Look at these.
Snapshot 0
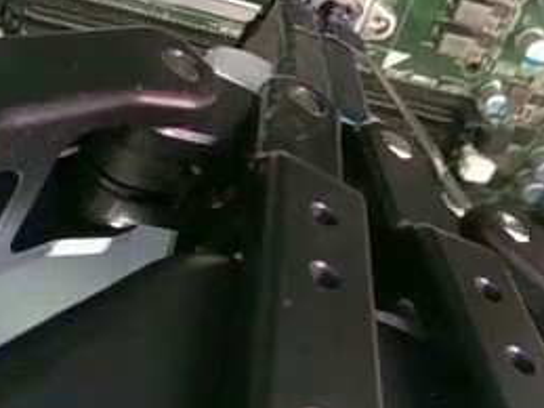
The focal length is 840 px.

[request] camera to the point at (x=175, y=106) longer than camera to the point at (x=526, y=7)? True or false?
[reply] false
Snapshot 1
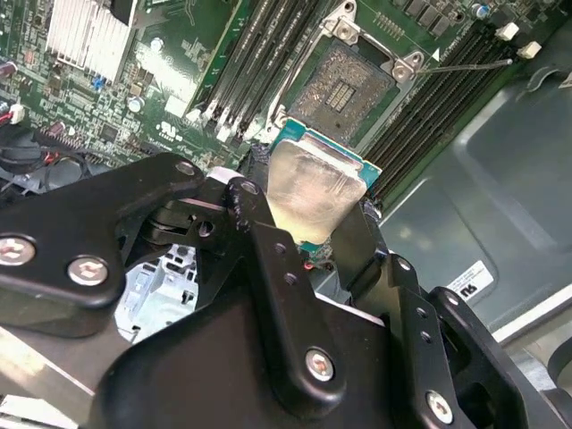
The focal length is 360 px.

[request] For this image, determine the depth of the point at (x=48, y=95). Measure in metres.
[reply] approximately 0.249 meters
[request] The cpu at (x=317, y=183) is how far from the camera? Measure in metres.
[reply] approximately 0.144 meters
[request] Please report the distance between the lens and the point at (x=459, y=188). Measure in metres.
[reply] approximately 0.238 meters
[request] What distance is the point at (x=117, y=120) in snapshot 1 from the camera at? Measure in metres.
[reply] approximately 0.259 meters
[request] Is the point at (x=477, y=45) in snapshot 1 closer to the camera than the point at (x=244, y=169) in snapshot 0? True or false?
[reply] false
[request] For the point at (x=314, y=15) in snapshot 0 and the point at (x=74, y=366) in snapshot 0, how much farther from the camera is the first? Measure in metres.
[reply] approximately 0.084 meters
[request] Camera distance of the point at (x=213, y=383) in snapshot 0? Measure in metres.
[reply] approximately 0.074 meters
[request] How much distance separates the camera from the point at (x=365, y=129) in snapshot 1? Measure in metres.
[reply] approximately 0.257 meters
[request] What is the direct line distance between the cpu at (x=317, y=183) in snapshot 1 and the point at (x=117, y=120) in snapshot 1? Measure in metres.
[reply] approximately 0.187 meters
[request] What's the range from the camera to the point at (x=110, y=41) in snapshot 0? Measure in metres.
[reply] approximately 0.104 meters
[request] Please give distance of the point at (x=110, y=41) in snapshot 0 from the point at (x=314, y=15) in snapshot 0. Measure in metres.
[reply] approximately 0.058 meters
